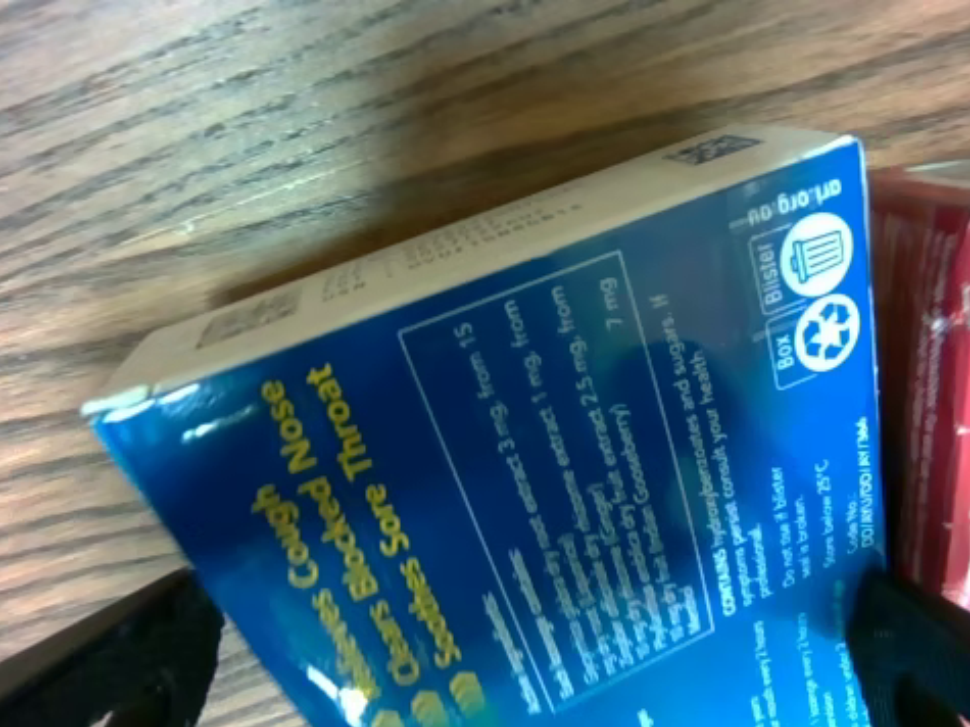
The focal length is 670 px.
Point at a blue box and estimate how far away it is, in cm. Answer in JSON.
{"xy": [497, 456], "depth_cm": 7.0}
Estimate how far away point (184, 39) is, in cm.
7.9
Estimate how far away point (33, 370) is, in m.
0.095
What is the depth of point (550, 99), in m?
0.086
